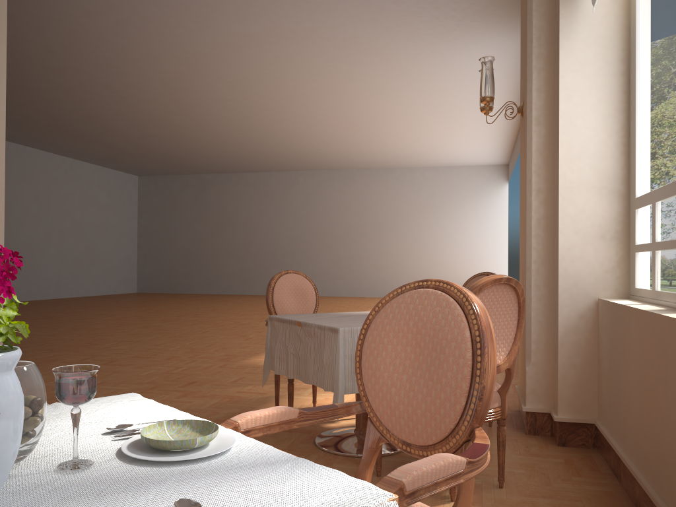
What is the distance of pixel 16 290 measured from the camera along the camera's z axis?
48.6ft

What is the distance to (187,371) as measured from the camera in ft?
17.3

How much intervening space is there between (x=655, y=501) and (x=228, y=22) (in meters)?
6.97

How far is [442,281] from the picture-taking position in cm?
138

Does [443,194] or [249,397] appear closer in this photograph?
[249,397]

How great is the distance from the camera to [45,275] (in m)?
15.8

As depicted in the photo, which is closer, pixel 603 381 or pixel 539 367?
pixel 603 381

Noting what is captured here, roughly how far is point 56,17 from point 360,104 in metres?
5.43

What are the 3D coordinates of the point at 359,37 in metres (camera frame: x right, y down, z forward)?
(0.29, -2.96, 7.79)

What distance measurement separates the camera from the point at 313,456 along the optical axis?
2.95m

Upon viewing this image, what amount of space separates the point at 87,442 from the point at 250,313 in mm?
10805

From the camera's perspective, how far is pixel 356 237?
1830 centimetres

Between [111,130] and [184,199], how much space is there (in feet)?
21.3

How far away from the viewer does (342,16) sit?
23.4 ft

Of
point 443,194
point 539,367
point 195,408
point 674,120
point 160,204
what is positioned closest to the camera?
point 674,120

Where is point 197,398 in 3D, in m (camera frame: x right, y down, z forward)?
(-1.02, 0.99, 4.22)

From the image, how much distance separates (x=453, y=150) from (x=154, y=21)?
9.60m

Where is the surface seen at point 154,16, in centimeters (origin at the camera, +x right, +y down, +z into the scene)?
(-225, -299, 716)

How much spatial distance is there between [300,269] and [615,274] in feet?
52.0

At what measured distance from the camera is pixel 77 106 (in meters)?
11.3

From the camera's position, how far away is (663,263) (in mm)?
2530

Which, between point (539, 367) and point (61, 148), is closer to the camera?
point (539, 367)

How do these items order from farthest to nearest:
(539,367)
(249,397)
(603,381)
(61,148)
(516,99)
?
(61,148) > (516,99) > (249,397) > (539,367) > (603,381)
